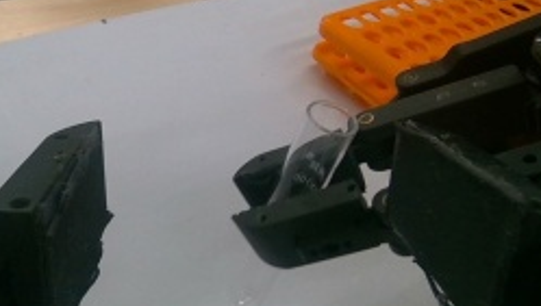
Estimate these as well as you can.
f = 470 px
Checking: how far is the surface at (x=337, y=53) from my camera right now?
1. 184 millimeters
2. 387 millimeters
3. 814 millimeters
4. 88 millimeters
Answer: 2
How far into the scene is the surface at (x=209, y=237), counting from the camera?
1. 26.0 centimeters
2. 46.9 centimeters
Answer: 1
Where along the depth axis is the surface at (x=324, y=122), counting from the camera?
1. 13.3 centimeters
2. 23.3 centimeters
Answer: 1
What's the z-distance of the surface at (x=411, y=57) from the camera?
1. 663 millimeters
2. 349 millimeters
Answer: 2
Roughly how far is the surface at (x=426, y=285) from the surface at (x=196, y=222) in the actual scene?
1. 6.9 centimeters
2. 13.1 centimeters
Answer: 2
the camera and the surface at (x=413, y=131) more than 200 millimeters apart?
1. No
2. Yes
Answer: 1
